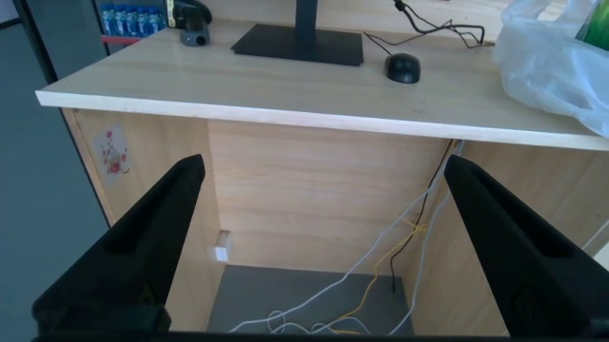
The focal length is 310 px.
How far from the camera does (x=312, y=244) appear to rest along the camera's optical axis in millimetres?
1151

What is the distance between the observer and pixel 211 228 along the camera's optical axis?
1037 millimetres

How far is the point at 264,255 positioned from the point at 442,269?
2.087 feet

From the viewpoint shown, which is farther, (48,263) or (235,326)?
(48,263)

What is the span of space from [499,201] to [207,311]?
113.8 cm

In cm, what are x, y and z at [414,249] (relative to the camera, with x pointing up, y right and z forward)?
(-26.2, 40.6, 111.5)

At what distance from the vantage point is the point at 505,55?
463 millimetres

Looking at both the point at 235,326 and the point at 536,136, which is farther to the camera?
the point at 235,326

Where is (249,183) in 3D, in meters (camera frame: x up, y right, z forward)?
(-0.022, -0.169, 0.995)

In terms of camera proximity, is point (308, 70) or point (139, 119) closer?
point (308, 70)

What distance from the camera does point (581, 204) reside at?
505mm

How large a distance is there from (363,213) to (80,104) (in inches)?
33.30

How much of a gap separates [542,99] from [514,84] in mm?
46

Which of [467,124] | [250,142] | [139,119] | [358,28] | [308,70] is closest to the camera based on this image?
[467,124]

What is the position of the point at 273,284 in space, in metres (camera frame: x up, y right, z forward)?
(-0.411, -0.110, 1.181)

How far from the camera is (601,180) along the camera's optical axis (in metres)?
0.47

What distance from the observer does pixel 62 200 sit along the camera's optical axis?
1454mm

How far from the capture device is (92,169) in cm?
44.4

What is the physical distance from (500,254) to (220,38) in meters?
0.60

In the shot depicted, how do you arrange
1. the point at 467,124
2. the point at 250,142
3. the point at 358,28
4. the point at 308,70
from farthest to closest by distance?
1. the point at 250,142
2. the point at 358,28
3. the point at 308,70
4. the point at 467,124

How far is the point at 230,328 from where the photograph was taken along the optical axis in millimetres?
1071

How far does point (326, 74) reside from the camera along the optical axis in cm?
46.7

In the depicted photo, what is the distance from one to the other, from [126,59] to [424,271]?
39.85 inches
